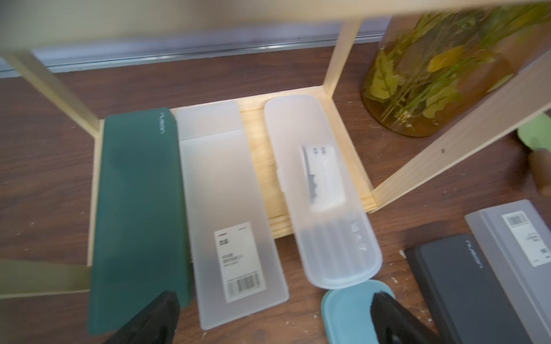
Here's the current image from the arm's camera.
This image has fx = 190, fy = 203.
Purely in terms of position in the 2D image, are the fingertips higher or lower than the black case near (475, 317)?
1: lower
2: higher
2: higher
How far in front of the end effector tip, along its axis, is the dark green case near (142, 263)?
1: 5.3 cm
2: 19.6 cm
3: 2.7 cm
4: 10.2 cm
1: 5.3 cm
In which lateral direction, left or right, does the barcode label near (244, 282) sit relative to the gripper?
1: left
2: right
1: left
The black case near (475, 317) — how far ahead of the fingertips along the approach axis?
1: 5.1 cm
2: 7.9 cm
1: 5.1 cm
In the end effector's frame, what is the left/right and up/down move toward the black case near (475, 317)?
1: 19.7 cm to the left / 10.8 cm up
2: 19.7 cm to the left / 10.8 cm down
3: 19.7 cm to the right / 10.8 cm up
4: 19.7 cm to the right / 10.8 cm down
4: 19.7 cm to the right / 10.8 cm down
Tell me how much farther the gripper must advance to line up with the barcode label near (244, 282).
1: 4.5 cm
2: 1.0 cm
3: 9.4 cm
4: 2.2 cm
1: 4.5 cm
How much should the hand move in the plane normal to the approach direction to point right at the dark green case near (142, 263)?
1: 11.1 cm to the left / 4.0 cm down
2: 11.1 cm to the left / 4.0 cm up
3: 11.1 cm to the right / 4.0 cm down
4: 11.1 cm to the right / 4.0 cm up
1: 11.1 cm to the left / 4.0 cm down
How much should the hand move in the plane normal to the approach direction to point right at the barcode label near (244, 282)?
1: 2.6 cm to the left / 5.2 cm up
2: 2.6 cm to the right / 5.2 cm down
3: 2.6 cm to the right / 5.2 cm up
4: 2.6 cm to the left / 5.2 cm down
4: 2.6 cm to the left / 5.2 cm down
